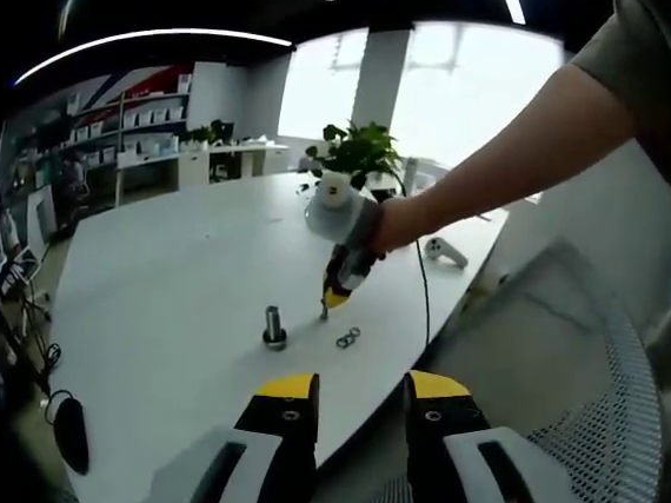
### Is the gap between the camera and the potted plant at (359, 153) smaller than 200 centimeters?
Yes

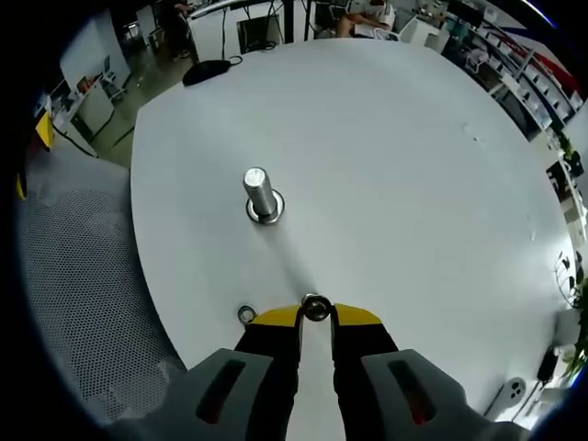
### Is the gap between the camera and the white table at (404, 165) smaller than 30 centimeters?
Yes

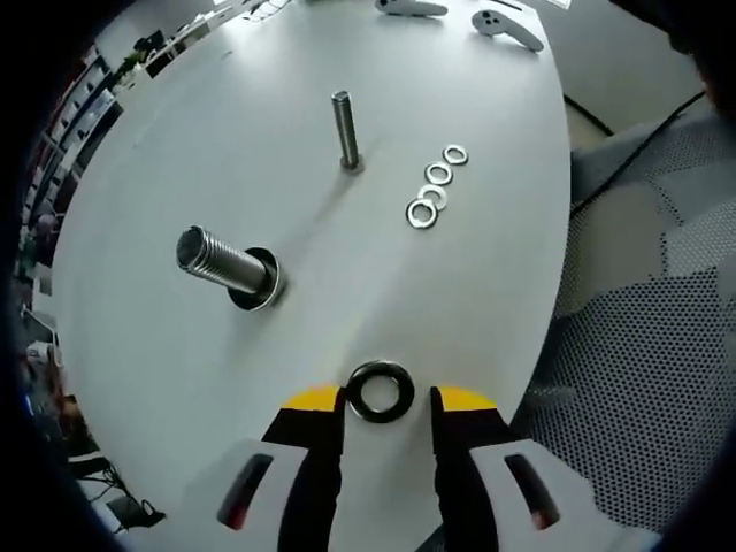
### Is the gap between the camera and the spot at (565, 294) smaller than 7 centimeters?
No

